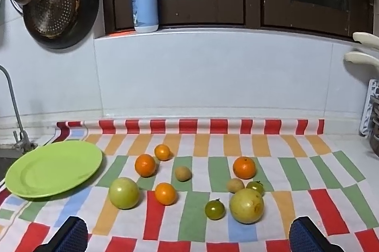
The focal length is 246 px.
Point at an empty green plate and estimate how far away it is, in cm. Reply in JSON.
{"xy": [54, 168], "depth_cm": 45.9}
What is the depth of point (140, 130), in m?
0.602
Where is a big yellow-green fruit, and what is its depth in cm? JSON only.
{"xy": [124, 192], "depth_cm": 35.2}
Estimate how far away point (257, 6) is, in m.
0.523
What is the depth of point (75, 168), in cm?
45.5
